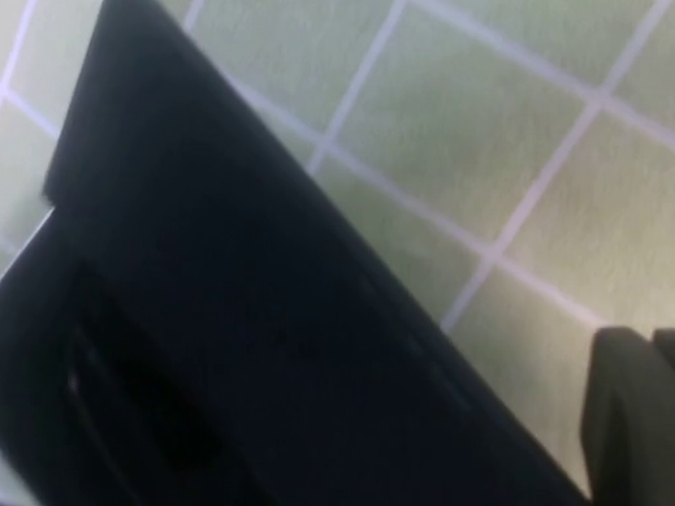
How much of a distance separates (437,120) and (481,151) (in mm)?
13

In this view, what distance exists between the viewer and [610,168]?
166 millimetres

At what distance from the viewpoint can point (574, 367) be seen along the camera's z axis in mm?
174

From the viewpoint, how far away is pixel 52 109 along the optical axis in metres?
0.226

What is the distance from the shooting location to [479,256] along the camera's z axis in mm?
179

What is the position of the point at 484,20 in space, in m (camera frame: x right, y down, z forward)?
(0.032, -0.051, 0.175)

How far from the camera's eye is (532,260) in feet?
0.572

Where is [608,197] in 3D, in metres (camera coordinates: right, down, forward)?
(0.057, -0.012, 0.166)

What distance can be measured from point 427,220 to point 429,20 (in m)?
0.046

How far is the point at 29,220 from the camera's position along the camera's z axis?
0.771 ft

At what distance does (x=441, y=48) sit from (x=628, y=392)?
4.41 inches

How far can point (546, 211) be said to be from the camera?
0.172 m

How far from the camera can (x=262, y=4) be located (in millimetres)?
195

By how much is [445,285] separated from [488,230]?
17mm

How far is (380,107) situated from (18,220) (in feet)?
0.390

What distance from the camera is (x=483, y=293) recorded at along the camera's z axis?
0.180 m

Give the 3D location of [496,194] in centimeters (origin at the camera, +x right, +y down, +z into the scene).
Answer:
(3.5, -1.3, 17.6)
